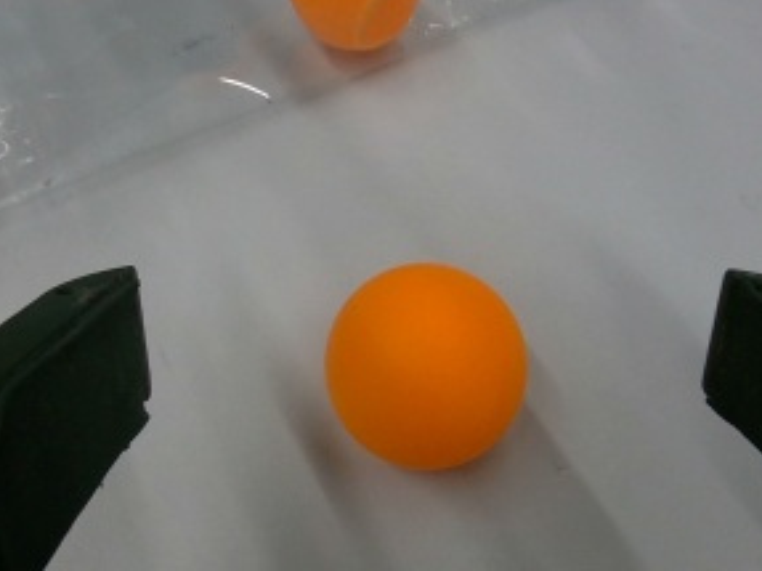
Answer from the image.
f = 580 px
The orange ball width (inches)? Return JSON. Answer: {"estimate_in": 1.5}
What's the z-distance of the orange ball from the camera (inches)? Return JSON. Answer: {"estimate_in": 3.9}
